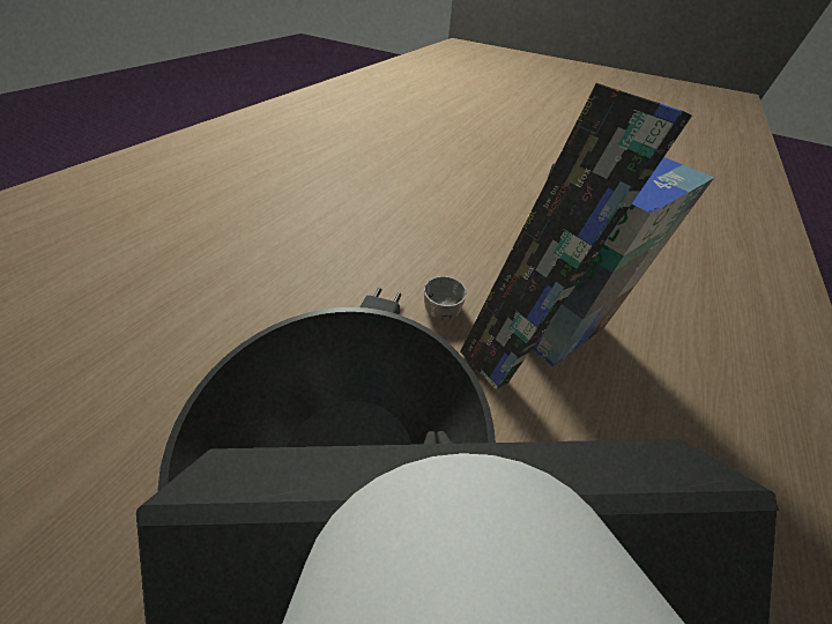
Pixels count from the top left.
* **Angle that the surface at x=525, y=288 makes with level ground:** 74°
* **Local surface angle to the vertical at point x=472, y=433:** 21°
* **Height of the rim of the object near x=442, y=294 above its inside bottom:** 1.6 centimeters
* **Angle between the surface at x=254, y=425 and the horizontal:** 50°
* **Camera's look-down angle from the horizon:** 48°
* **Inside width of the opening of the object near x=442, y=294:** 3.5 centimeters
